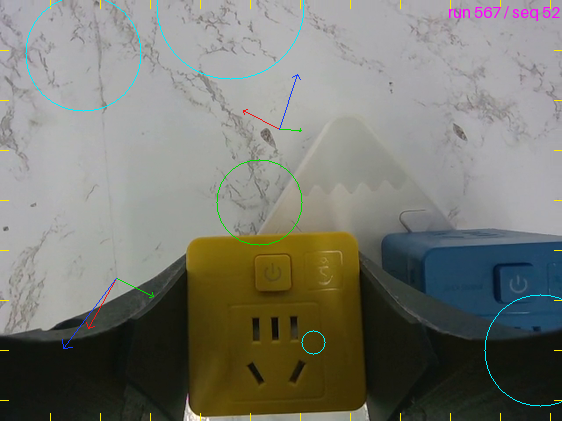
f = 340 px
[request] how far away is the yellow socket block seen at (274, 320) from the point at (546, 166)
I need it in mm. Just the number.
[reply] 212
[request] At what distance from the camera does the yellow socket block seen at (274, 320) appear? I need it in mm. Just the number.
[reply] 120
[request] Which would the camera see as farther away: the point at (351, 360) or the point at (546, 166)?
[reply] point at (546, 166)
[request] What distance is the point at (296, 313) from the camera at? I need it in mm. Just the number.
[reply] 119
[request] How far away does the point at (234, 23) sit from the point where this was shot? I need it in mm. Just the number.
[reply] 258
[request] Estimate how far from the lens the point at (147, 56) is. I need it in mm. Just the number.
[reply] 254
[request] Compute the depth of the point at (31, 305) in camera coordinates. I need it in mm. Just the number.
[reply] 213
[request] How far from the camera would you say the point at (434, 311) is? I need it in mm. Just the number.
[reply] 83
